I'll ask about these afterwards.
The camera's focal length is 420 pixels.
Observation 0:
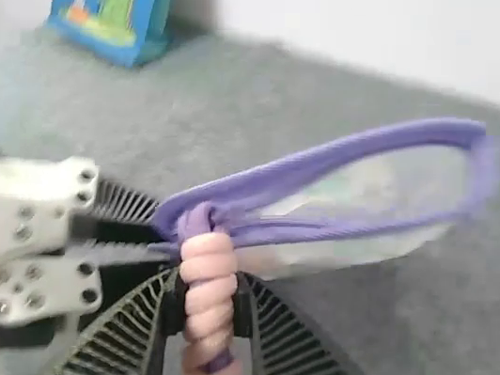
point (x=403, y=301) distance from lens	0.318 m
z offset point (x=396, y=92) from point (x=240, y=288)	0.396 m
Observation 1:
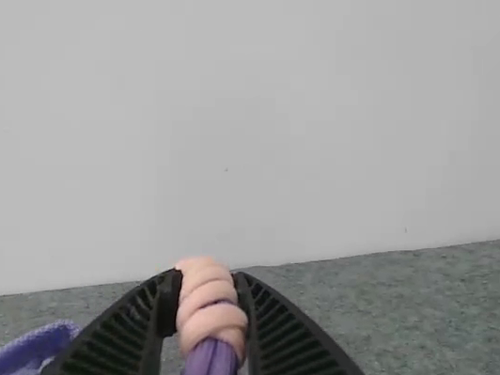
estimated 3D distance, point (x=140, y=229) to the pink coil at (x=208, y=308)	0.409 m
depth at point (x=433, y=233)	0.579 m
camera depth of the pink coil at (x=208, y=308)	0.104 m
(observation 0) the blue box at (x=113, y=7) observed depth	0.594 m
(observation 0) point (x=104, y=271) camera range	0.165 m
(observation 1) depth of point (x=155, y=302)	0.107 m
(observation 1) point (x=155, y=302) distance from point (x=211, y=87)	0.385 m
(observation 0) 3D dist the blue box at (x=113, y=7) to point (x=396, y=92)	0.398 m
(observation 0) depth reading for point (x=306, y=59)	0.579 m
